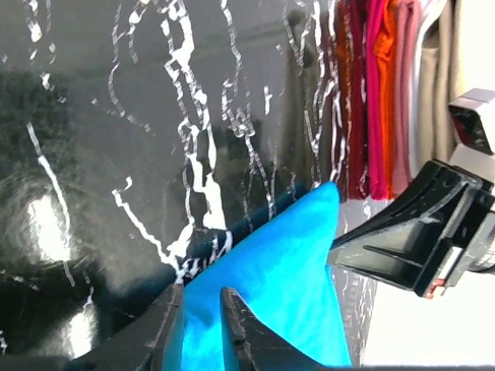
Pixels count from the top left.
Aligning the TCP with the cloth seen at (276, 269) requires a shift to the right.
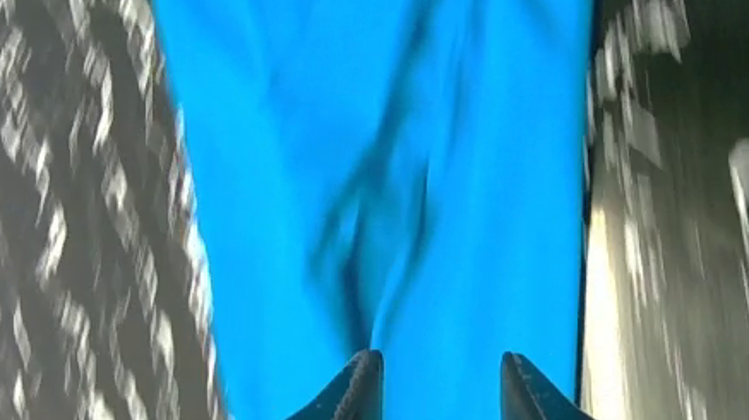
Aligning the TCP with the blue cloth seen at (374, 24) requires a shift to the left.
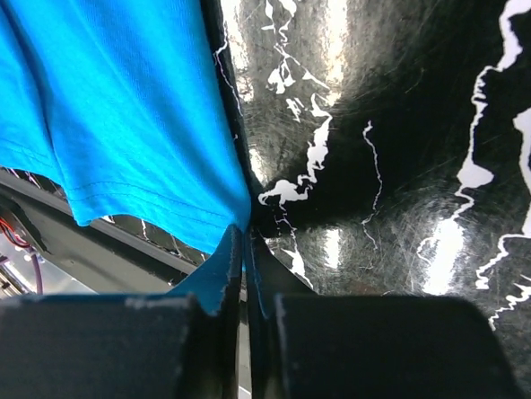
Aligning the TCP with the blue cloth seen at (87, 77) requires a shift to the left.
